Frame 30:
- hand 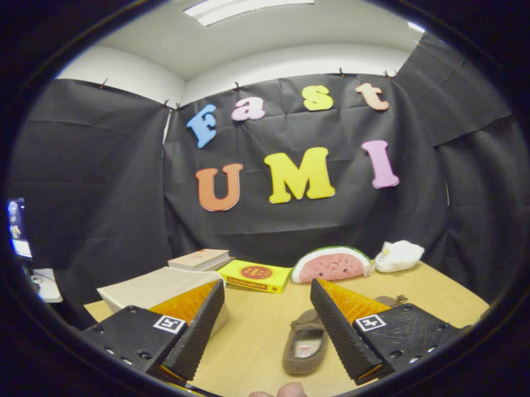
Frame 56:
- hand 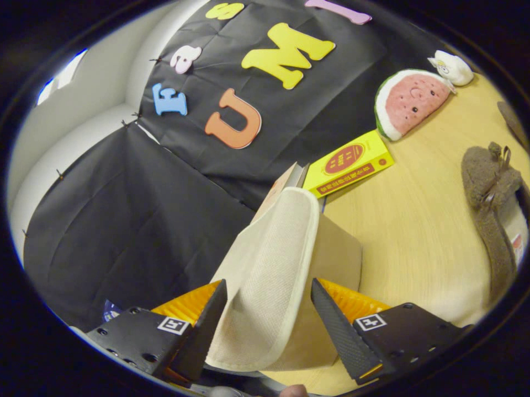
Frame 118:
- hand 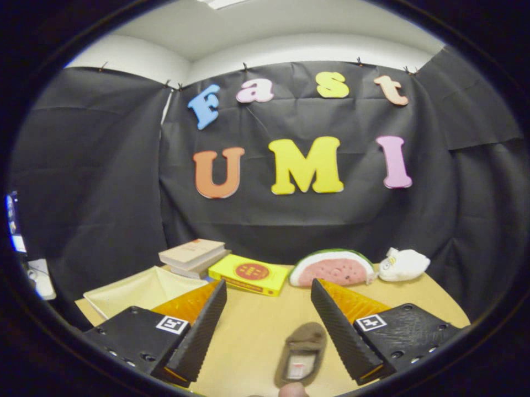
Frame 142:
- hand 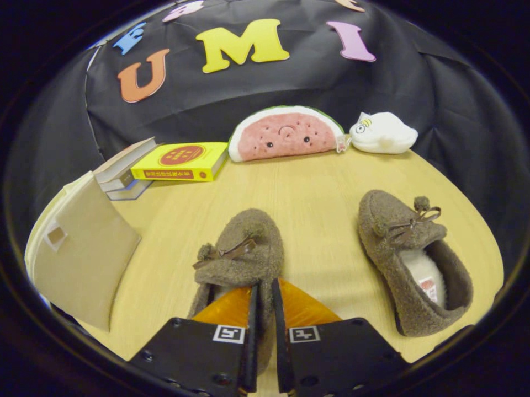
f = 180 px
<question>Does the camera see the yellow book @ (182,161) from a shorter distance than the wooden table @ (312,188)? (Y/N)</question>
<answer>N</answer>
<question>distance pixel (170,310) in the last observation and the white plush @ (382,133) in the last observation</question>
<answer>58.0 cm</answer>
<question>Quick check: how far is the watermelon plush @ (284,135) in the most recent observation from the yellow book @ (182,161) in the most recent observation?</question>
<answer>27.5 cm</answer>
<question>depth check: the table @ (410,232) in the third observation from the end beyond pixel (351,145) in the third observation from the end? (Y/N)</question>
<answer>N</answer>
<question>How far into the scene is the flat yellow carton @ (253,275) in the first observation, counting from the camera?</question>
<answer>59.9 cm</answer>
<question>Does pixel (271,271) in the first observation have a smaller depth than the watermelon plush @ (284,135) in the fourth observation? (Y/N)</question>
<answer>N</answer>
